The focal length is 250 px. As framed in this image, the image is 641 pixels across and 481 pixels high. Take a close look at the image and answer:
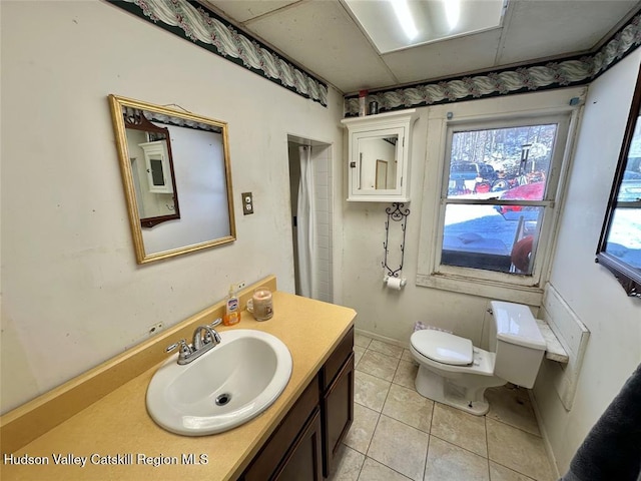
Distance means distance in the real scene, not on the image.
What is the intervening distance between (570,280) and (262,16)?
78.7 inches

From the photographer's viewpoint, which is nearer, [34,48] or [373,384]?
[34,48]

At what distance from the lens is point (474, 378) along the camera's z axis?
1.57m

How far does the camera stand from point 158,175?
0.93m

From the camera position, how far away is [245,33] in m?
1.18

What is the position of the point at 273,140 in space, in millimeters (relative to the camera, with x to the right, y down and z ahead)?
(-260, -556, 1400)

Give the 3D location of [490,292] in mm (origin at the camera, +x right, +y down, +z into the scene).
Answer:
(1259, 383, 1861)

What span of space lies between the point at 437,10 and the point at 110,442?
1.83m

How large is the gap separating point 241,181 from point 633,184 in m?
1.56

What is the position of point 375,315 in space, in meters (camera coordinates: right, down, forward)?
(0.51, 0.70, 2.36)

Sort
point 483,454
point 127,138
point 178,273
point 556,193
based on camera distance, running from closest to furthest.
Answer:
point 127,138 → point 178,273 → point 483,454 → point 556,193

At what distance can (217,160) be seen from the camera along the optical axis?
1125mm

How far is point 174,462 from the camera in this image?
607 millimetres

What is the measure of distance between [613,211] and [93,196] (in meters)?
1.88

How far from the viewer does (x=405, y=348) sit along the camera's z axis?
7.44 feet

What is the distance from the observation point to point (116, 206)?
806 millimetres

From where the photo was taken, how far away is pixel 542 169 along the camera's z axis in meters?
1.67

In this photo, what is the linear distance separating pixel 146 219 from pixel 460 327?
2222 millimetres

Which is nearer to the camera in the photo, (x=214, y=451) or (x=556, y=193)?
(x=214, y=451)

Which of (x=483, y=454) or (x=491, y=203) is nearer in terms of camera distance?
(x=483, y=454)

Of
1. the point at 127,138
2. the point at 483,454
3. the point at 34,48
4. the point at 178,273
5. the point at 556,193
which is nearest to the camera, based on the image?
the point at 34,48

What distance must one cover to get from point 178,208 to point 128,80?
44 cm

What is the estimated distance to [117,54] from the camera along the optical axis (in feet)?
2.55
